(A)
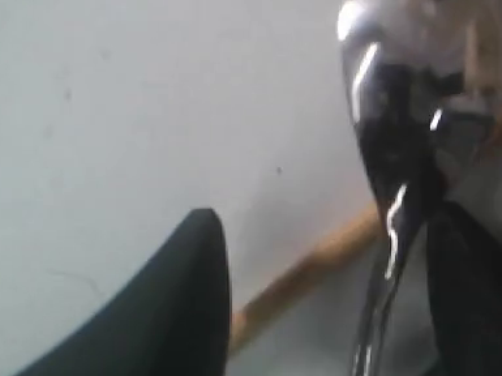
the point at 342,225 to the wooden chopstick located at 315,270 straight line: 0.4 inches.
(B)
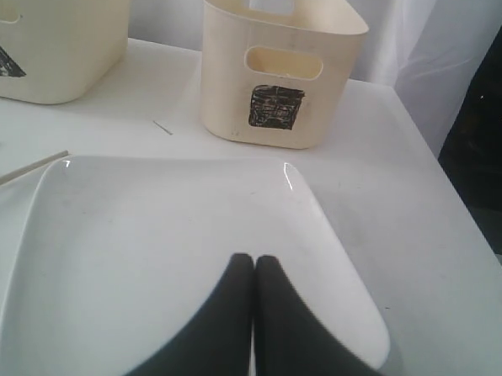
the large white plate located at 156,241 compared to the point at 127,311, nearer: The point at 127,311.
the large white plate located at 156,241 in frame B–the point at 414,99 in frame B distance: 24.3 inches.
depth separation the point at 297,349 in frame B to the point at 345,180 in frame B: 15.6 inches.
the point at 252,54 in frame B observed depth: 17.7 inches.
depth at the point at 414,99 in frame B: 30.8 inches.
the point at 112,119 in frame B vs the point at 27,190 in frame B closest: The point at 27,190 in frame B.
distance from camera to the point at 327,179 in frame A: 5.1 inches.
